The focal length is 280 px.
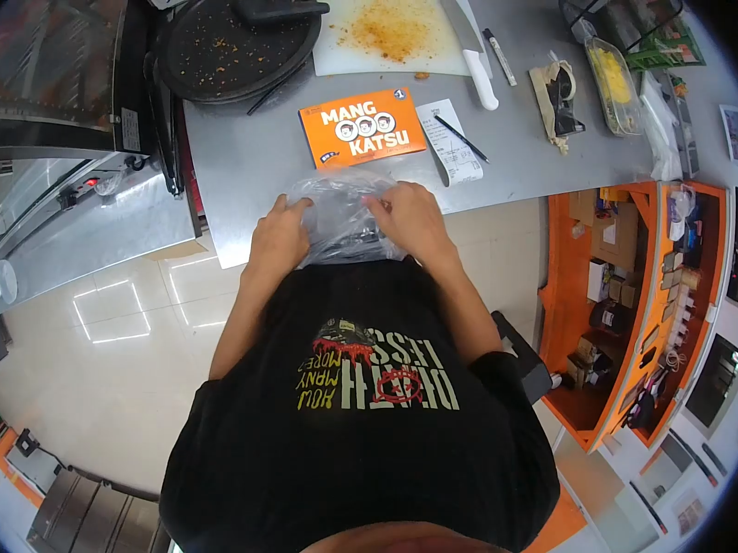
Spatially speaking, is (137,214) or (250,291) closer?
(250,291)

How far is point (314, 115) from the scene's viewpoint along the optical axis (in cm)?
36.7

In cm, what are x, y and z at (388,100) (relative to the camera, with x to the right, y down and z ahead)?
(3.6, -27.2, 37.7)

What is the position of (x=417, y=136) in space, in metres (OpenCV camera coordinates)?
(0.079, -0.218, 0.400)

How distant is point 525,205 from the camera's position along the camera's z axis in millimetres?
1433

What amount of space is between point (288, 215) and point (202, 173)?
8.67 inches

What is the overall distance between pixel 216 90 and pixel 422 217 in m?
0.379

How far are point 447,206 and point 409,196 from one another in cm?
20.7

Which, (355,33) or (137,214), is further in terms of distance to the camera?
(137,214)

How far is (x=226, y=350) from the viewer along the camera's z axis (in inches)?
13.49

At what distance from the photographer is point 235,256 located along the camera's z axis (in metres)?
0.465

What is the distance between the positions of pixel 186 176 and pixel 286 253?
275 mm

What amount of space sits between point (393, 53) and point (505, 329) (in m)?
1.427

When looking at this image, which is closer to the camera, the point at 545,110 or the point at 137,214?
the point at 137,214

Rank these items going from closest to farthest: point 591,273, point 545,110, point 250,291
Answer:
point 250,291
point 545,110
point 591,273

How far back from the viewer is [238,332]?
0.339 meters

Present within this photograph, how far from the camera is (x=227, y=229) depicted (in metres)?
0.449

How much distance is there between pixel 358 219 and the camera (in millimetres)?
413

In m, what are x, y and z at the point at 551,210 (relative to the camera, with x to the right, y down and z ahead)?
(1.047, -0.369, 1.339)

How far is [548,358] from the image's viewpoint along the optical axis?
5.495 ft

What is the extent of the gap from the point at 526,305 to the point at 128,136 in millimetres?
2010

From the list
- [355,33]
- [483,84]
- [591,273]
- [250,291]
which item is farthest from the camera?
[591,273]

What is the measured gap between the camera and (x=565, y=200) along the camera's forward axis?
4.255 feet
